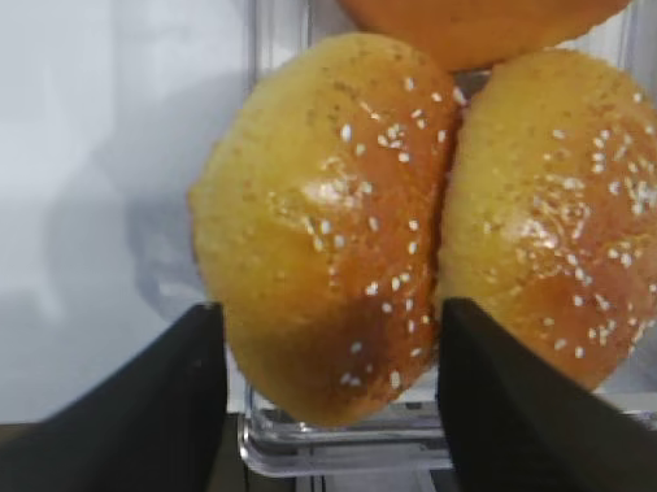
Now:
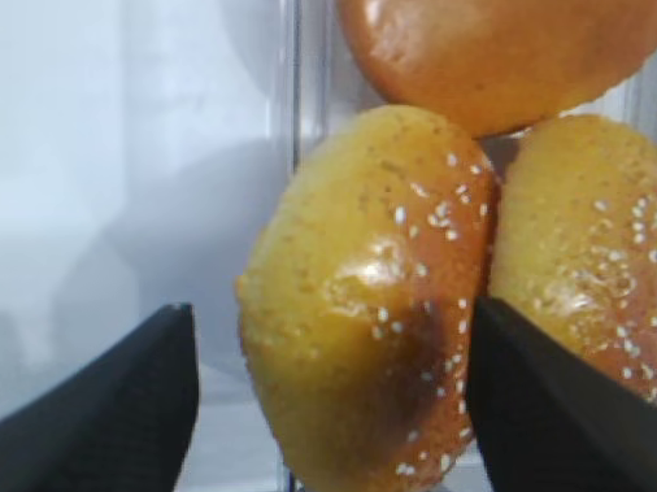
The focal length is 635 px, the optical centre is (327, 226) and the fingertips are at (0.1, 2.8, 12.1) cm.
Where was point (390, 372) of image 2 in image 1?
[333, 283]
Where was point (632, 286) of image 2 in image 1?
[587, 215]
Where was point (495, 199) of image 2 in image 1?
[456, 127]
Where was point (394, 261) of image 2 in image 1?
[338, 176]
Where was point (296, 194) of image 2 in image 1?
[248, 110]
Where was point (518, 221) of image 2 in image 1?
[475, 147]
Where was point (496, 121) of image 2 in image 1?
[473, 54]
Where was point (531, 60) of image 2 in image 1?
out of view
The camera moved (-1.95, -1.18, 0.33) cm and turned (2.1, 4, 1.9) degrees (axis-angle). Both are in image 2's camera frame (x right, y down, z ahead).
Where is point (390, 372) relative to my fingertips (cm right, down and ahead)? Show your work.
Same point in image 1: (333, 283)
Lens distortion: small
Without the rotation = (333, 283) rotated by (-2.1, -4, -1.9) degrees = (291, 307)
Parallax in x = 291 - 390 = -99 px
Pixels from centre = 291 - 327 = -36 px
Depth = (focal length * move right - pixels from centre * move ahead) / parallax = (635 * (-1.95) - (-36) * 0.33) / (-99) = (-1238.25 - (-11.88)) / (-99) = -1226.37 / (-99) = 12.4 cm
Right of the camera = (x - centre x) * depth / focal length = (390 - 327) * 12.4 / 635 = 1.2 cm
Down from the camera = (y - centre y) * depth / focal length = (372 - 226) * 12.4 / 635 = 2.9 cm
Offset = (right, down, depth) - fingertips = (1.2, 2.9, 12.4) - (0.1, 2.8, 12.1) = (1.1, 0.1, 0.3) cm
Would the fingertips close on that exact spot? yes
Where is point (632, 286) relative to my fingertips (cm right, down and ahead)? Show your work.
Same point in image 1: (587, 215)
Lens distortion: small
Without the rotation = (587, 215) rotated by (-2.1, -4, -1.9) degrees = (536, 231)
Parallax in x = 536 - 632 = -96 px
Pixels from centre = 536 - 327 = 209 px
Depth = (focal length * move right - pixels from centre * move ahead) / parallax = (635 * (-1.95) - 209 * 0.33) / (-96) = (-1238.25 - 68.97) / (-96) = -1307.22 / (-96) = 13.6 cm
Right of the camera = (x - centre x) * depth / focal length = (632 - 327) * 13.6 / 635 = 6.5 cm
Down from the camera = (y - centre y) * depth / focal length = (286 - 226) * 13.6 / 635 = 1.3 cm
Offset = (right, down, depth) - fingertips = (6.5, 1.3, 13.6) - (0.1, 2.8, 12.1) = (6.4, -1.5, 1.5) cm
Would the fingertips close on that exact spot? no
